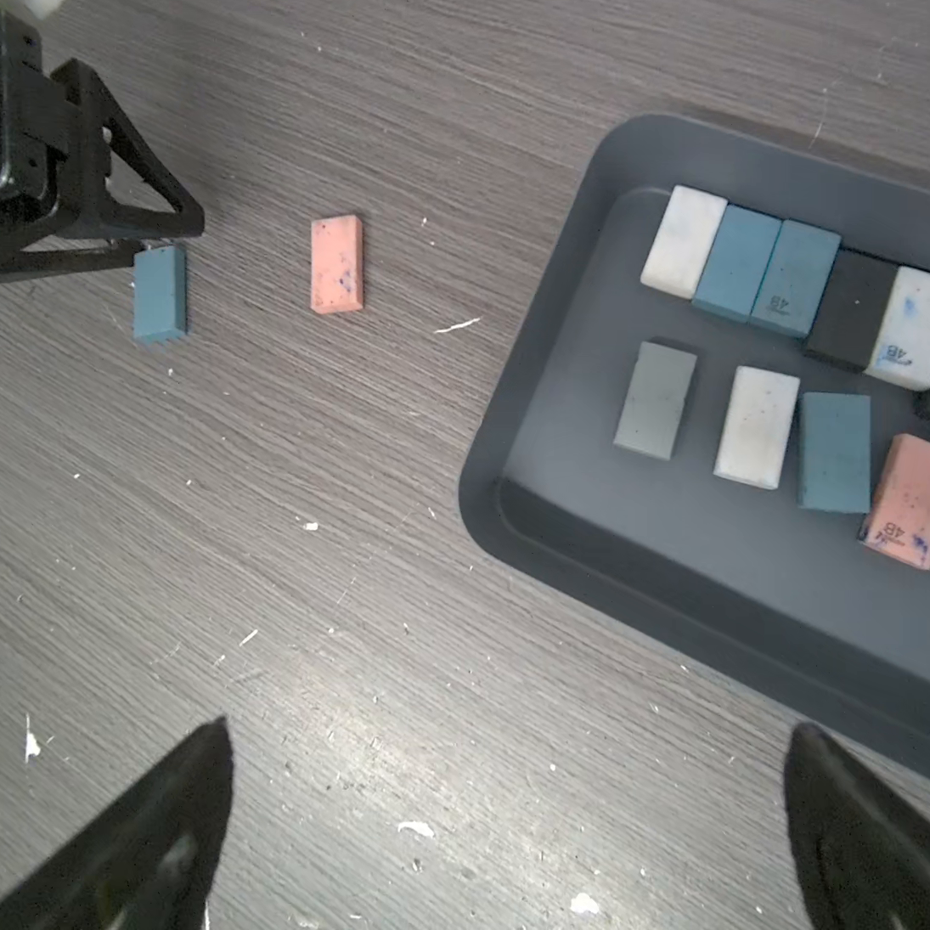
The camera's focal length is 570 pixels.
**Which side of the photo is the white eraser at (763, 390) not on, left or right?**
left

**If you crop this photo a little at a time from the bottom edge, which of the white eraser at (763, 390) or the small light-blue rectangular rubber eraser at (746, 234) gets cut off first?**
the white eraser

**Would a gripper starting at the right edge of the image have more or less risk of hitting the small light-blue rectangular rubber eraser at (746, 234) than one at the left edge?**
more

